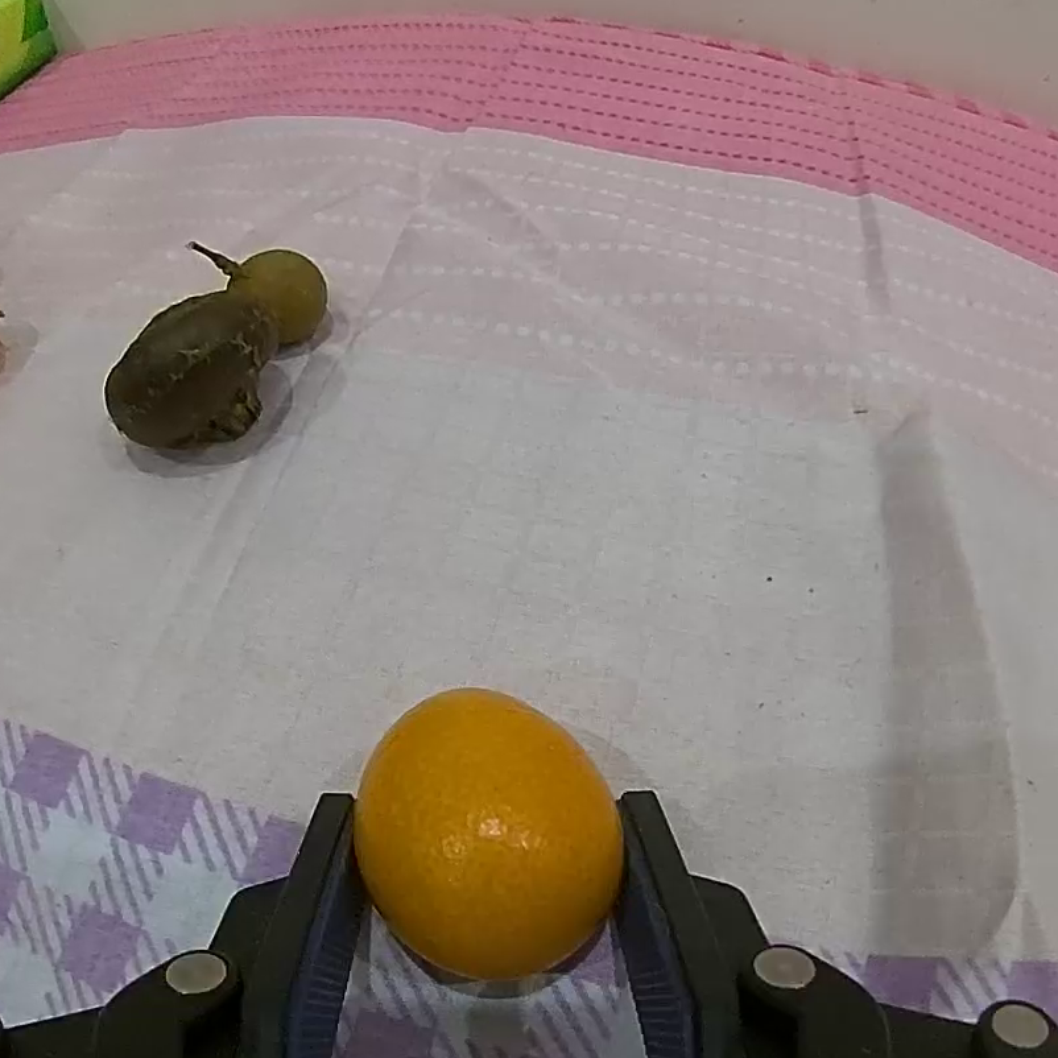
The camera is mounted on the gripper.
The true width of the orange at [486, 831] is 39 mm.
